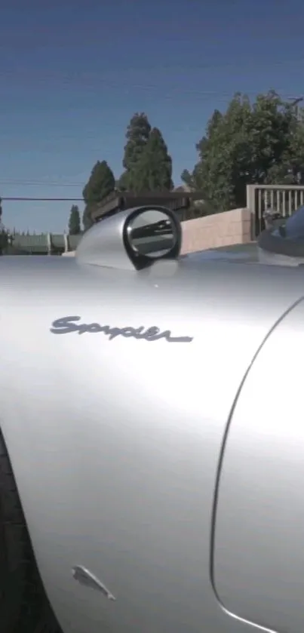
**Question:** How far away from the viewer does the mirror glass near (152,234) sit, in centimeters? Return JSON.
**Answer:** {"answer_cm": 204.2}

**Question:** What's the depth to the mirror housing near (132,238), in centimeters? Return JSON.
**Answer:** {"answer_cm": 202.5}

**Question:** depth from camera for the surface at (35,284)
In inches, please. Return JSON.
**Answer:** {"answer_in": 79.4}

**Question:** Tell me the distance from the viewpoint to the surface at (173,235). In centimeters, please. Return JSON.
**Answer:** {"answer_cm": 204.8}

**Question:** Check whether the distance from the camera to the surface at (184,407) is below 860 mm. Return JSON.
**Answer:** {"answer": false}

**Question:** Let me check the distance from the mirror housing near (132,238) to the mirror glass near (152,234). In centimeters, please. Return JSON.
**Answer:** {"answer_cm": 4.0}

